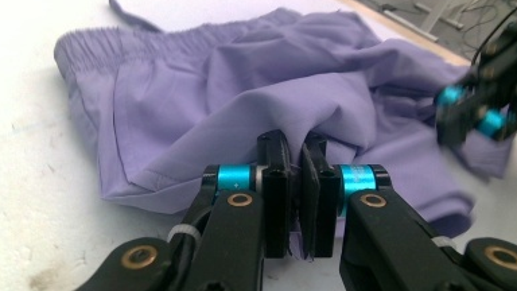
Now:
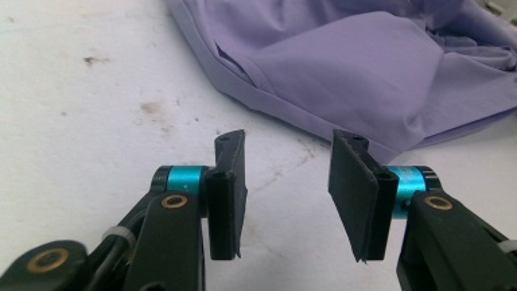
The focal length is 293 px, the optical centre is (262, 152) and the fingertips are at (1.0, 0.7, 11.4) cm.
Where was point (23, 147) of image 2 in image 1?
out of view
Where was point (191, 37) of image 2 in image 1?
[97, 159]
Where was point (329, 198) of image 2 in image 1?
out of view
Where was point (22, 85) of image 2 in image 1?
out of view
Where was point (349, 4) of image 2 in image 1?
[281, 74]
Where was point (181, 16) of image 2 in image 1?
[84, 131]
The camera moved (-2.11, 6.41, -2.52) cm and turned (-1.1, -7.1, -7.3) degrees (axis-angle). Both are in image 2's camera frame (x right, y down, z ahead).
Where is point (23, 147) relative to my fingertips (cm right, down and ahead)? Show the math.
In image 1: out of view, so can't triangulate
Depth by eye ≈ 12.7 cm
Right of the camera = (x - centre x) × depth / focal length = (23 - 262) × 12.7 / 293 = -10.4 cm
Down from the camera = (y - centre y) × depth / focal length = (147 - 152) × 12.7 / 293 = -0.2 cm
Offset = (right, down, depth) - fingertips = (-10.4, -0.2, 12.7) - (1.0, 0.7, 11.4) = (-11.4, -0.9, 1.3) cm
Between the fingers? no
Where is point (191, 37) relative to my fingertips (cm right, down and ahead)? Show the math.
In image 1: (97, 159)
Lens distortion: small
With the camera's turn undone = (97, 159) rotated by (1.1, 7.1, 7.3) degrees = (143, 136)
Shift in y = 136 - 37 = 99 px
Pixels from centre = 136 - 152 = -16 px
Depth = (focal length × move down - pixels from centre × move ahead) / shift = (293 × 6.41 - (-16) × (-2.52)) / 99 = (1878.13 - 40.32) / 99 = 1837.81 / 99 = 18.6 cm
Right of the camera = (x - centre x) × depth / focal length = (191 - 262) × 18.6 / 293 = -4.5 cm
Down from the camera = (y - centre y) × depth / focal length = (37 - 152) × 18.6 / 293 = -7.3 cm
Offset = (right, down, depth) - fingertips = (-4.5, -7.3, 18.6) - (1.0, 0.7, 11.4) = (-5.5, -8.0, 7.2) cm
Between the fingers? no
